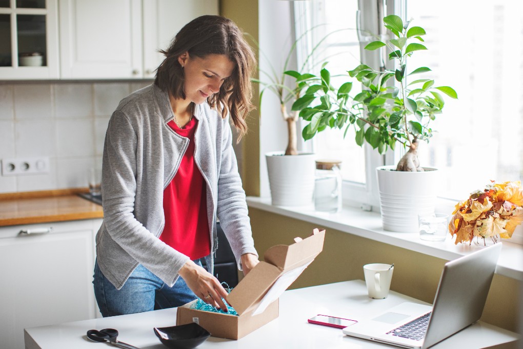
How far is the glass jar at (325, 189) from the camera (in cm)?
230.1
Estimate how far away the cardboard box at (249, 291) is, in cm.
138.9
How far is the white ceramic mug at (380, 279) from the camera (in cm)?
172.7
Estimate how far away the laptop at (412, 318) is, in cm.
140.4
